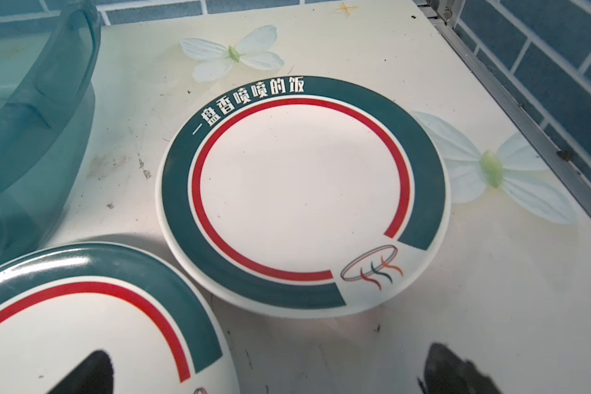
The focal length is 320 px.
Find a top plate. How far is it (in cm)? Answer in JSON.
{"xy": [304, 199], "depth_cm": 21.4}
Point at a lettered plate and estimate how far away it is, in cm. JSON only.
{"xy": [83, 326], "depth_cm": 17.1}
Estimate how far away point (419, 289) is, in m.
0.176
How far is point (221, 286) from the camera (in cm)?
16.1
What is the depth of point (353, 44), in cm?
33.7
